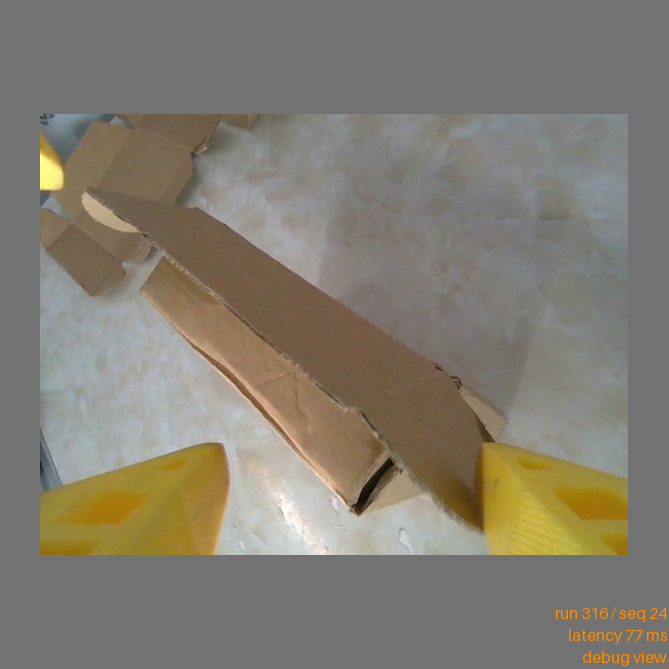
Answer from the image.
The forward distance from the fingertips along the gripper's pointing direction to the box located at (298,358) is 1 in.
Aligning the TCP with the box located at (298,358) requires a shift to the left.
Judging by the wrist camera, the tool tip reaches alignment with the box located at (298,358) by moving up.
